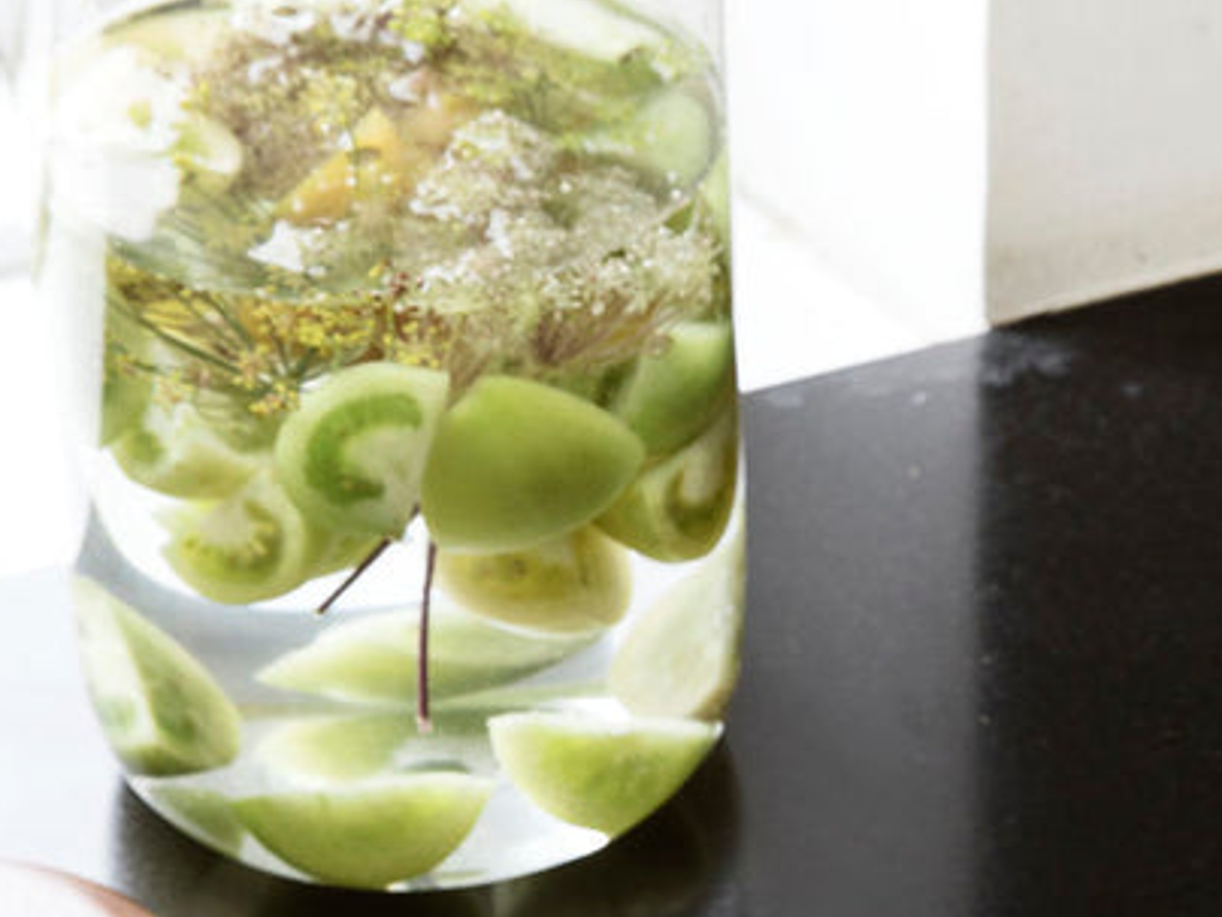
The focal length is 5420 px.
Need to know how long the sliced green tomato located at (397, 658) is before moving on. Answer in millimeters.
=> About 54 millimetres.
